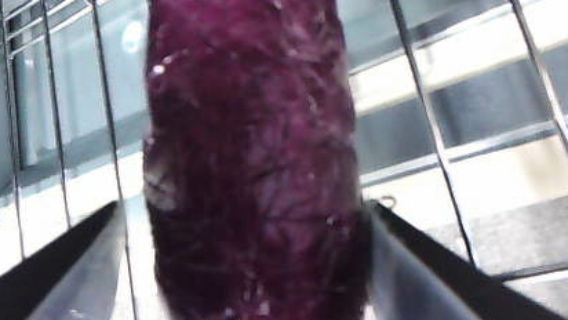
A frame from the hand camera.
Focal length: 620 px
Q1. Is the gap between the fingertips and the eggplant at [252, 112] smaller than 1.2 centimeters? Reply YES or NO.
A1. NO

